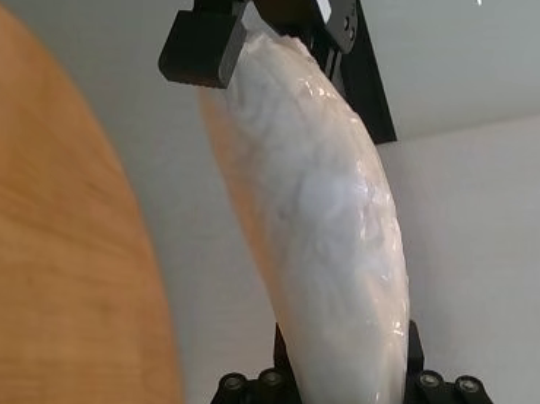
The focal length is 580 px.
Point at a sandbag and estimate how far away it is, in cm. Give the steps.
Location: (330, 228)
Edges: (254, 255), (394, 207)
Apparent size = √((394 − 254)² + (255 − 207)²) = 148 px
Physical size ≈ 4.0 cm
Depth = focal length × physical size ÷ apparent size = 580 × 4.0 ÷ 148 = 15.7 cm
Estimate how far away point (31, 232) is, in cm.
38.4
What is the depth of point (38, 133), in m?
0.42
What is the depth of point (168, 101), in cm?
86.8
